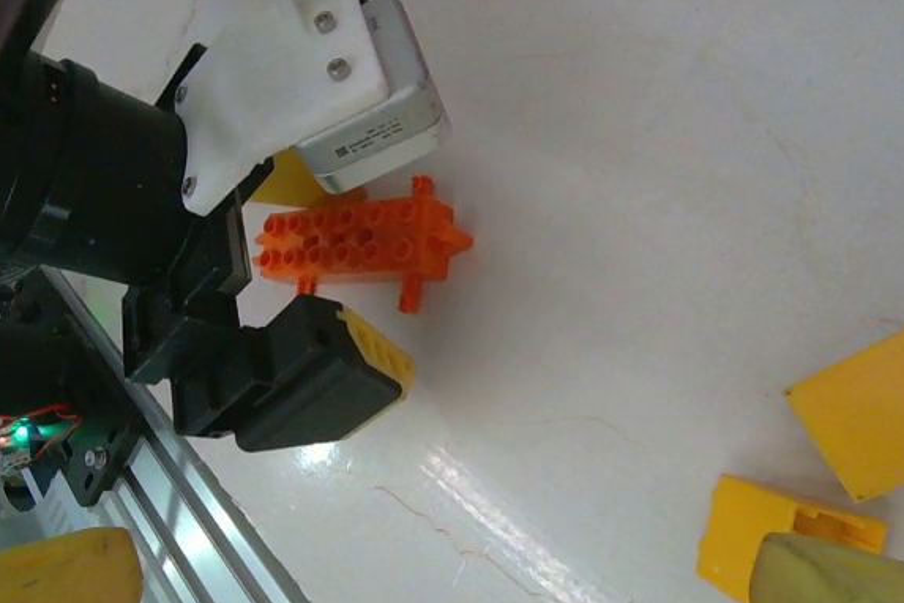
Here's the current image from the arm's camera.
Loading items starting from the right side of the image, is the orange studded lego at 403,240 loaded after or before the yellow brick at 750,512? after
Suppose you tipped the photo onto its side so its top edge faced right. Which of the yellow brick at 750,512 or the orange studded lego at 403,240 would sit nearer the right edge? the orange studded lego
Which of the yellow brick at 750,512 or the orange studded lego at 403,240 would a right-to-left scan of the image pass over first? the yellow brick
